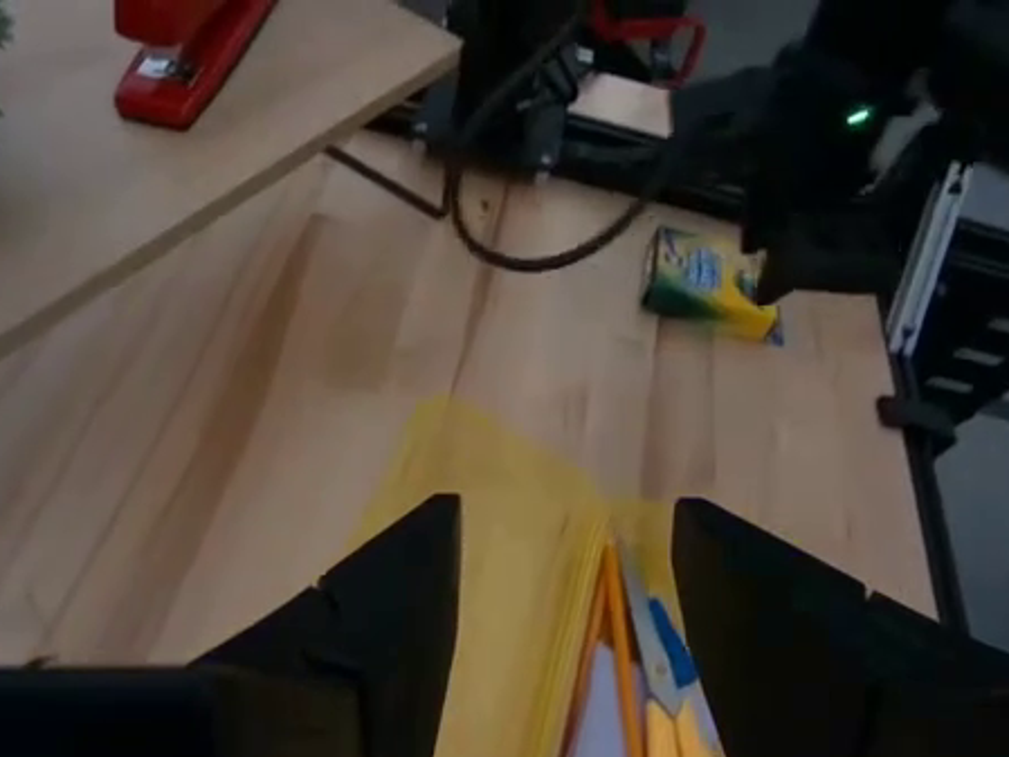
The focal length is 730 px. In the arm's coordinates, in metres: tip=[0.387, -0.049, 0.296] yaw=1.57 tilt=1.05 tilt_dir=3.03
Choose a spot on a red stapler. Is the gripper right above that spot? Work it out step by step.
Red stapler: pixel (189, 55)
Where the gripper would land: below the picture
Error right in the picture ≈ -0.164 m
Error up in the picture ≈ 0.336 m
Picture right, in the arm's axes = (cos(yaw), sin(yaw)) = (cos(1.57), sin(1.57)) = (0.001, 1.000)
Picture up, in the arm's axes = (-sin(yaw), cos(yaw)) = (-1.000, 0.001)
Move = error right × picture right + error up × picture up = -0.164 × (0.001, 1.000) + 0.336 × (-1.000, 0.001) = (-0.336, -0.164) m
New position = tip + move = (0.387, -0.049) + (-0.336, -0.164) = (0.051, -0.213) m
Length of the move = √((-0.336)² + (-0.164)²) = 0.374 m
Lined up (within 0.02 m)? 0.374 ≥ 0.02, so no
